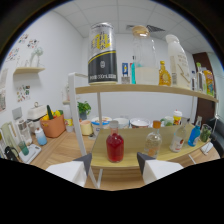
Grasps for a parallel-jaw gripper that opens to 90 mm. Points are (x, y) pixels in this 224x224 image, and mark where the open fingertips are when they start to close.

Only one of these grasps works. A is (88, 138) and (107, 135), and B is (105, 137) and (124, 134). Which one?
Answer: B

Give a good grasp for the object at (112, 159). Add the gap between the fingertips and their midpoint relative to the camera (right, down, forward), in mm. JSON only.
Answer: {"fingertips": [[104, 136], [124, 136]], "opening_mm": 40, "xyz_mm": [5, 49, 172]}

